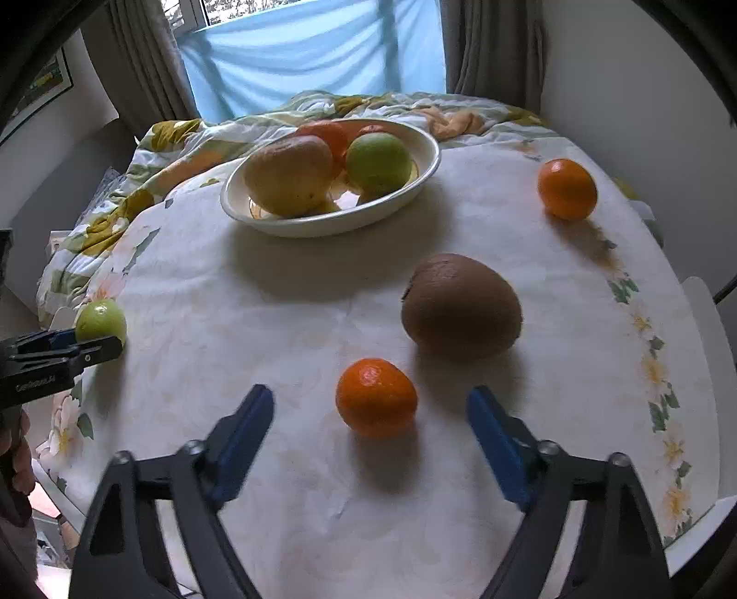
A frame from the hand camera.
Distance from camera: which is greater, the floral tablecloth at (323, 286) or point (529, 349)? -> the floral tablecloth at (323, 286)
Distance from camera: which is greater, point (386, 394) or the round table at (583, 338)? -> the round table at (583, 338)
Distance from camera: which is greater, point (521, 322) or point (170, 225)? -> point (170, 225)
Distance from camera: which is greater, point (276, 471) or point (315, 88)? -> point (315, 88)
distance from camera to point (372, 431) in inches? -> approx. 4.4 inches
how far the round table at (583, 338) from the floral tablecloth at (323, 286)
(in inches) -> approx. 6.9 inches
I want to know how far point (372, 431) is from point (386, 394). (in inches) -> approx. 0.8 inches
